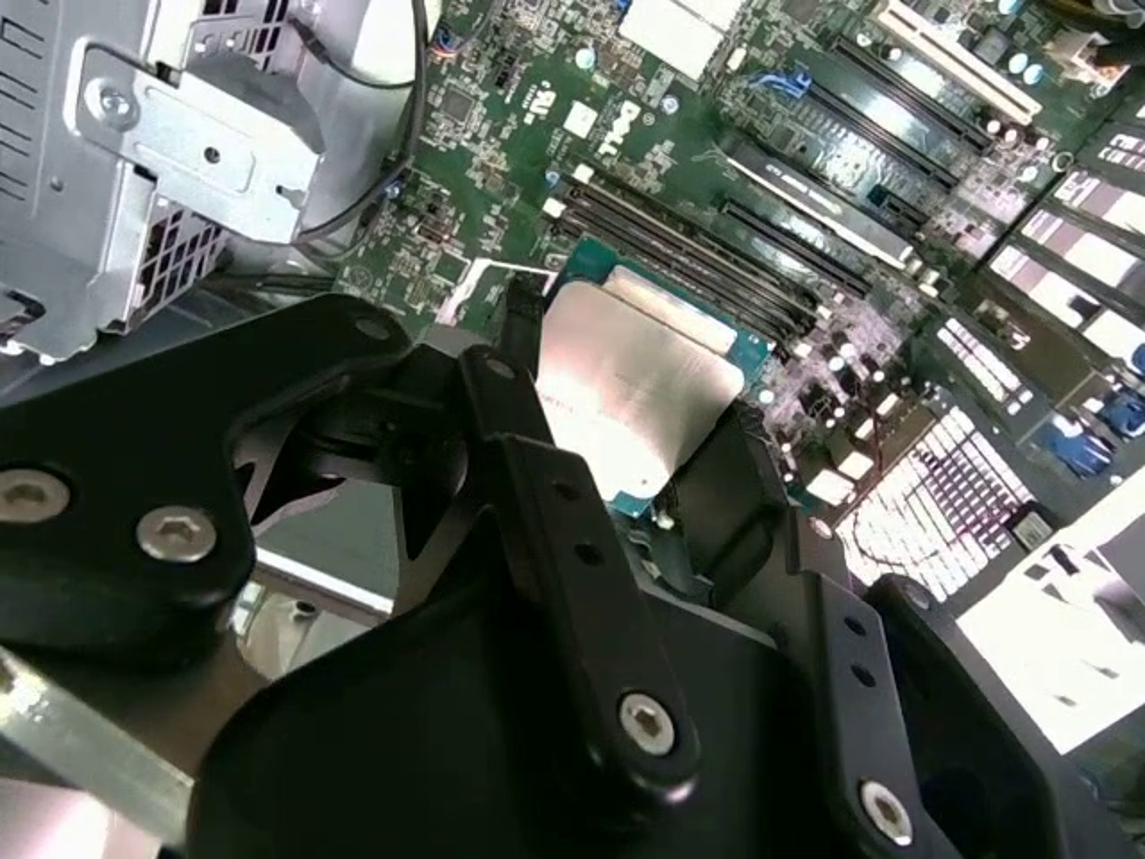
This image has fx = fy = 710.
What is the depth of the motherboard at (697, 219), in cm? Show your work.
Actual size ~ 31.7 cm
Endpoints: (376, 219), (1017, 219)
Apparent size = 1017 - 376 = 641 px
Depth = focal length * actual size / apparent size = 710 * 31.7 / 641 = 35.1 cm
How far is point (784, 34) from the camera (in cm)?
30.8
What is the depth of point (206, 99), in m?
0.255
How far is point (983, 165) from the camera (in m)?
0.332
